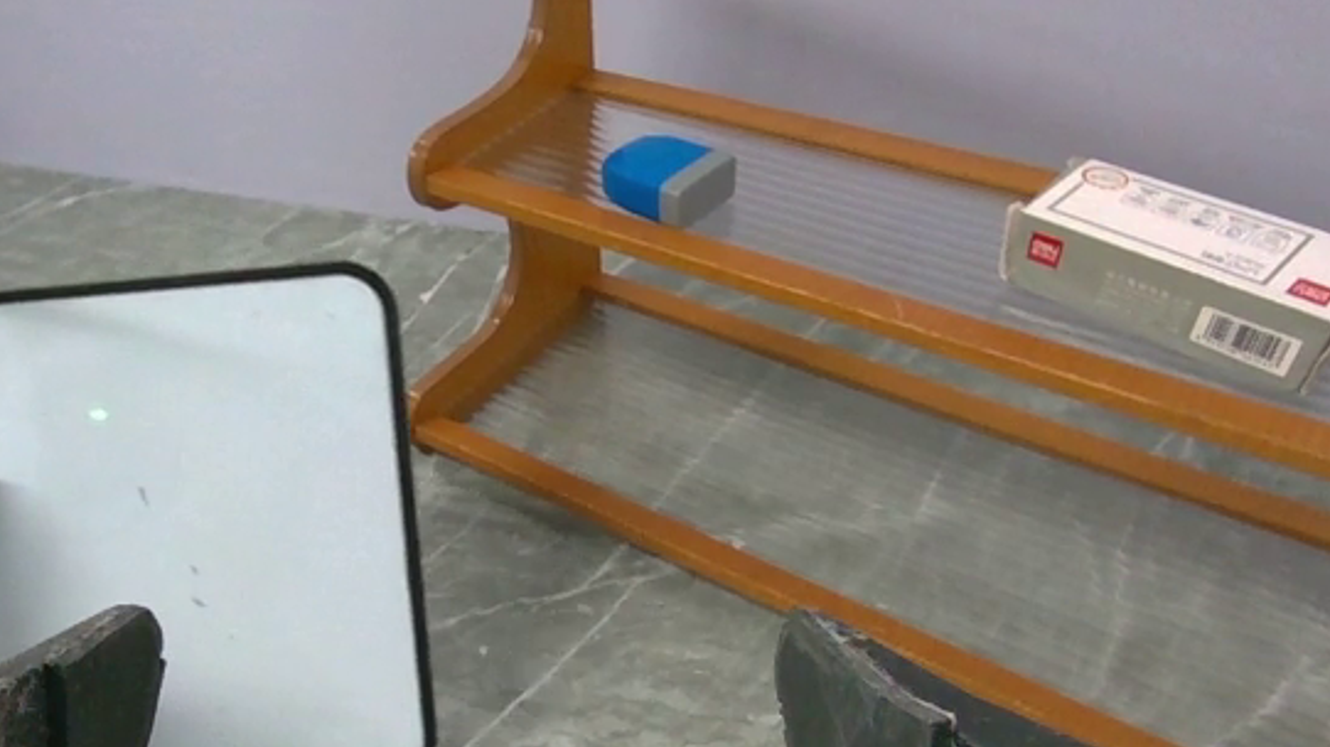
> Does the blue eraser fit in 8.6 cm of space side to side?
yes
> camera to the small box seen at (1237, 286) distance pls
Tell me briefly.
Approximately 36.2 cm.
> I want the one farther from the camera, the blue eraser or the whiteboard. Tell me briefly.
The blue eraser is the farther one.
